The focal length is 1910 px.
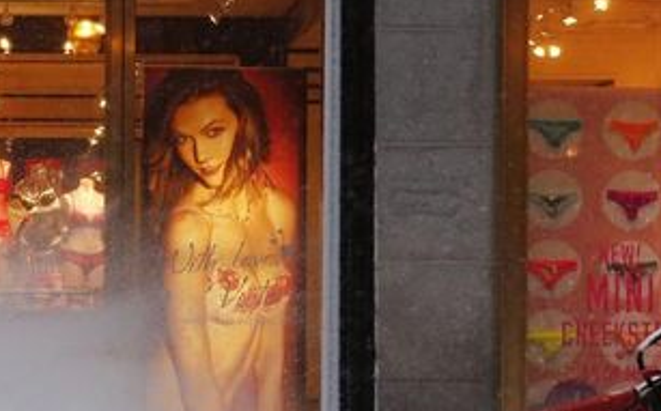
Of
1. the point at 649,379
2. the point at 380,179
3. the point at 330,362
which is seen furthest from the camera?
the point at 380,179

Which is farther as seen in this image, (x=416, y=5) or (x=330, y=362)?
(x=416, y=5)

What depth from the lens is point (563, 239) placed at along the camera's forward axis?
14983mm

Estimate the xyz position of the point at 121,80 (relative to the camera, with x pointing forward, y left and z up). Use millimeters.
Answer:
(14780, 1618, 970)

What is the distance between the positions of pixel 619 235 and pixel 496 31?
1863mm

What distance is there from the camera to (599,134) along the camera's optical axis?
15.1 metres

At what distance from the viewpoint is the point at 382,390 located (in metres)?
14.3

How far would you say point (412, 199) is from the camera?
14501mm

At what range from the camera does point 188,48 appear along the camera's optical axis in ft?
48.8

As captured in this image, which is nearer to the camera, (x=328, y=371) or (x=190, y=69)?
(x=328, y=371)

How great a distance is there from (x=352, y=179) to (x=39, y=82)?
810 centimetres

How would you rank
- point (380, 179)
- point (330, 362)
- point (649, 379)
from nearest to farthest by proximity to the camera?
1. point (330, 362)
2. point (649, 379)
3. point (380, 179)

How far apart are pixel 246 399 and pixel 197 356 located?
0.51 metres

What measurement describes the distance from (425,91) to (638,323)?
2.46 m

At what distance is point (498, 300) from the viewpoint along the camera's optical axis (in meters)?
14.6

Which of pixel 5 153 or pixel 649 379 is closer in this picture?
pixel 649 379

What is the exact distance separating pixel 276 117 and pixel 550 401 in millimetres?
3041

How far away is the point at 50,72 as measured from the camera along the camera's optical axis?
48.3 ft

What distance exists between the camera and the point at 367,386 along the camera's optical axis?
693cm

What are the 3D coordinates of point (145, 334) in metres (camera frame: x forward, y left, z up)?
(14.86, 1.45, -1.01)

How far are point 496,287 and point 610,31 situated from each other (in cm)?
227

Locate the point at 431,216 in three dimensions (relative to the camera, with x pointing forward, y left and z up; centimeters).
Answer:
(1450, -76, -8)

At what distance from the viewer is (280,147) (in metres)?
14.9
